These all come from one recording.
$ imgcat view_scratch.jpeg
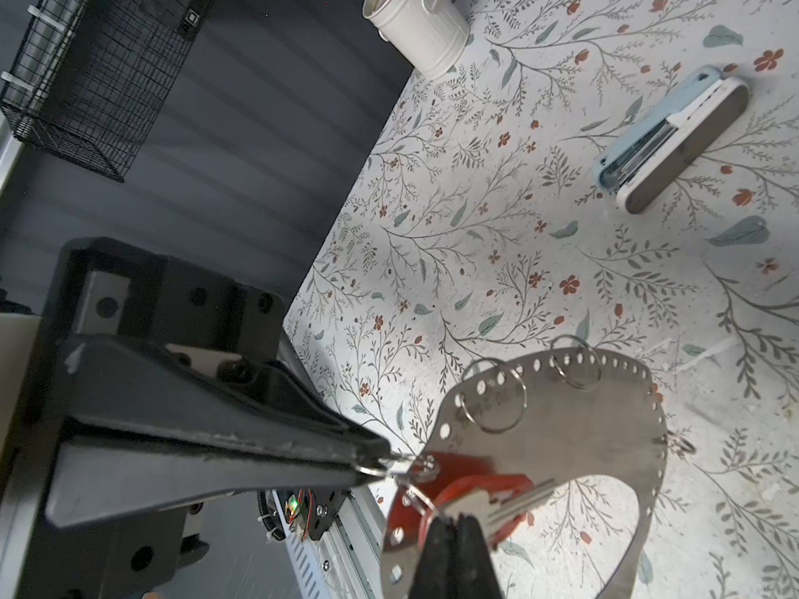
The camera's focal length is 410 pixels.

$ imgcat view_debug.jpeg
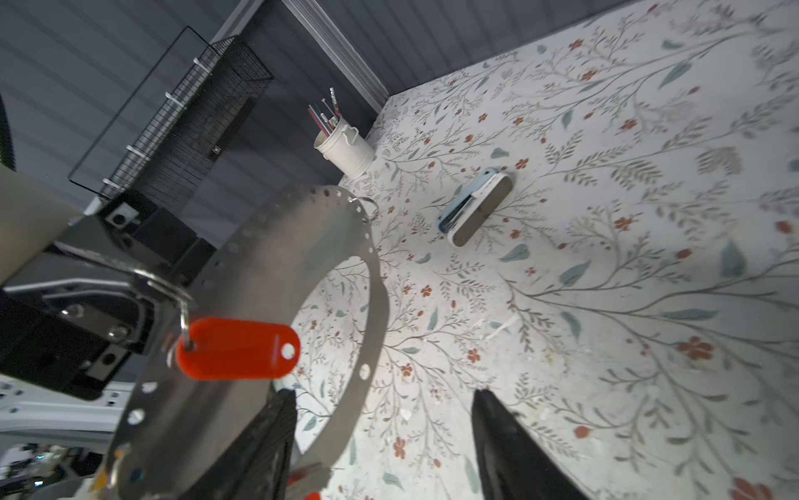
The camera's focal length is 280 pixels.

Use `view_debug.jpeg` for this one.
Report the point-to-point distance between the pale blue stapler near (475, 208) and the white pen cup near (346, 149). approx. 39.6 centimetres
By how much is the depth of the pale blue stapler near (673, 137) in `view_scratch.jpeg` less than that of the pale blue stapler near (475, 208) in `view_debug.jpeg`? 6.1 centimetres
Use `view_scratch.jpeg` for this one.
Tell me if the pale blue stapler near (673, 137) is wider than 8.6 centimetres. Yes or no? no
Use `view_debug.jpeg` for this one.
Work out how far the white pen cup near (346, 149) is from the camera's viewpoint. approx. 64.8 centimetres
